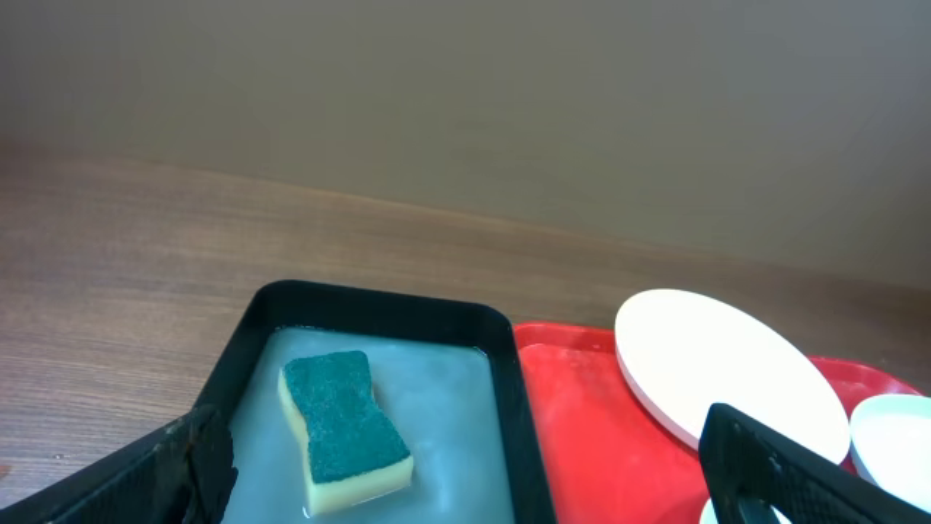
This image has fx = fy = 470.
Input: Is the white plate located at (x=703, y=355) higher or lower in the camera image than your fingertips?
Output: higher
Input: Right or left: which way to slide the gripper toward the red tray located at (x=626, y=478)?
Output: right
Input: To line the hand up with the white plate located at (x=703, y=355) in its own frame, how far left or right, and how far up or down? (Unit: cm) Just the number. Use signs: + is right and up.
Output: 21.6, -19.1
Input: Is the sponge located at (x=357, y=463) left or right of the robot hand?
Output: left
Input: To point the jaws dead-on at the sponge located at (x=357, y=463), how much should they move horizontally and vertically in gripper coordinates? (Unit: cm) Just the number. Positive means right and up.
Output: -5.6, -12.8
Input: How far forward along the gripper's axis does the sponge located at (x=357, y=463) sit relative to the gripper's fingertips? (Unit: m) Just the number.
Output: 0.102
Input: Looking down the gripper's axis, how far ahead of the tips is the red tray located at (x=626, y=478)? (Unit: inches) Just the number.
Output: 5.6
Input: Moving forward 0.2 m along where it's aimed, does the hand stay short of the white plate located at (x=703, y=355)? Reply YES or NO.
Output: YES
